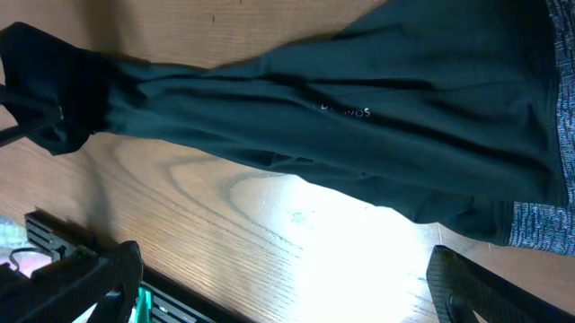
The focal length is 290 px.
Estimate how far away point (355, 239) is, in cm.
27.7
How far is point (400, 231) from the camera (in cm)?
25.7
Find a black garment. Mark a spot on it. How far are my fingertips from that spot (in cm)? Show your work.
Where the fingertips would meet: pixel (284, 267), depth ≈ 9.5 cm
Black garment: pixel (398, 111), depth ≈ 22.6 cm
Forward = object depth − fingertip depth = 22.6 − 9.5 = 13.1 cm
Right of the fingertips ≈ 8.8 cm
Down from the fingertips ≈ -7.3 cm
Distance = √(forward² + right² + down²) = √(13.1² + 8.8² + (-7.3)²) = 17.4 cm
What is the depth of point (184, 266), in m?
0.396
